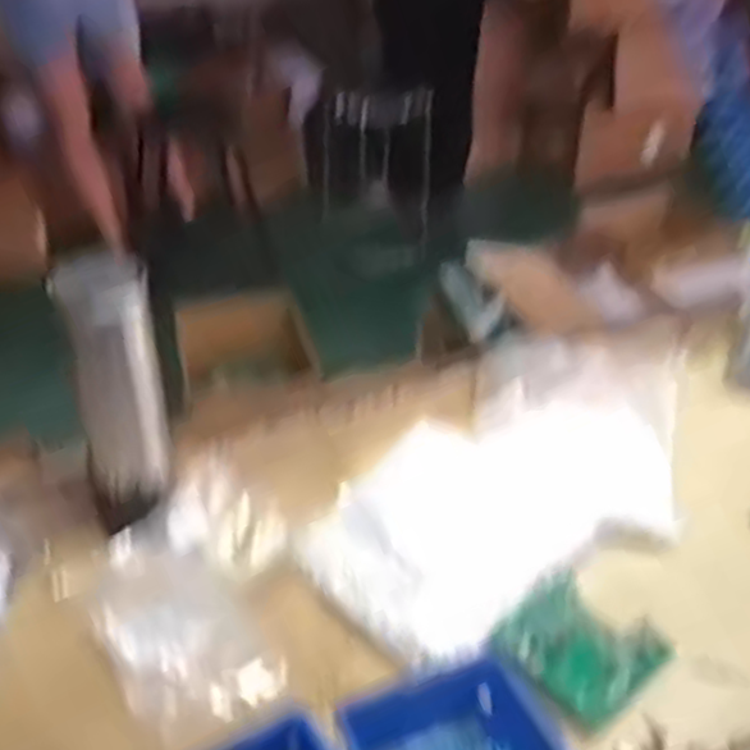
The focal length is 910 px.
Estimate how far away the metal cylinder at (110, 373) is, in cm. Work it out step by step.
Edges: (89, 249), (147, 513)
Physical size ≈ 19.3 cm
Size in the image = √((147 − 89)² + (513 − 249)²) = 270 px
Distance from the camera = focal length × physical size / size in the image = 910 × 19.3 / 270 = 65.0 cm
